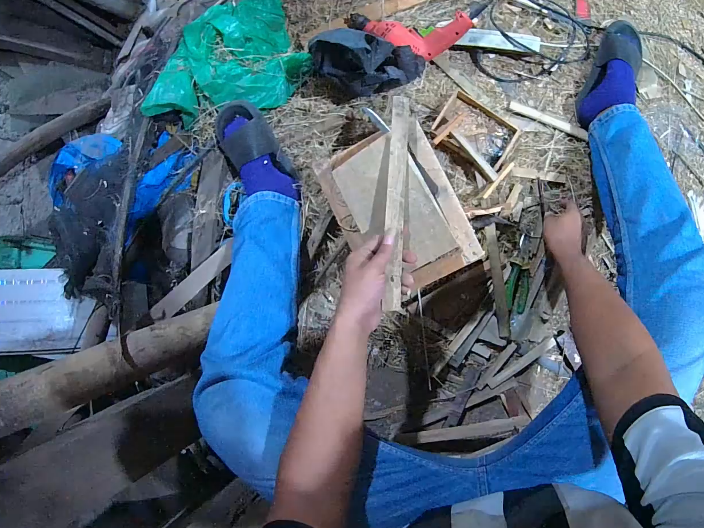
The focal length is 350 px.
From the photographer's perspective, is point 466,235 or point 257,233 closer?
point 466,235

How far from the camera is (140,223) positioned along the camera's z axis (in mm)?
758

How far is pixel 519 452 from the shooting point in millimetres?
402

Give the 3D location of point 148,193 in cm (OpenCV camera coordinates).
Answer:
(-49.3, -16.3, 73.1)

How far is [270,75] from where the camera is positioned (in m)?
0.657

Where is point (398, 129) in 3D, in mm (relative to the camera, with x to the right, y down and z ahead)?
(64, -201, 499)

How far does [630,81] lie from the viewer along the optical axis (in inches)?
18.54

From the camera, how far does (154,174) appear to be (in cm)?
71.3

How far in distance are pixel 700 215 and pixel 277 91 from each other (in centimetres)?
101.0

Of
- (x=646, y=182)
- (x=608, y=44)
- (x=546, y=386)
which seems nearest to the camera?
(x=646, y=182)

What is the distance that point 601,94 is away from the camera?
53.2 centimetres

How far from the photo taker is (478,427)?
23.73 inches

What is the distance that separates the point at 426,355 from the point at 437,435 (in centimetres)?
17.9

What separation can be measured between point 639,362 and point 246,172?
716 millimetres

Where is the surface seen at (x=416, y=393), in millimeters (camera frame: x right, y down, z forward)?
(134, 284, 723)

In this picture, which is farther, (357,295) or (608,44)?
(608,44)

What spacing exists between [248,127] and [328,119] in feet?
0.532

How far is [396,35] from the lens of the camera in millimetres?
609

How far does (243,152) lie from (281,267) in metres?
0.257

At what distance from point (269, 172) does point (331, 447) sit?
522mm

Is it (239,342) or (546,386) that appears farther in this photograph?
(546,386)

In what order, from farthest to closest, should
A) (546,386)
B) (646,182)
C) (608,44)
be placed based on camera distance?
(546,386) → (608,44) → (646,182)

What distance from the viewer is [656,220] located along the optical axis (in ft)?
1.209
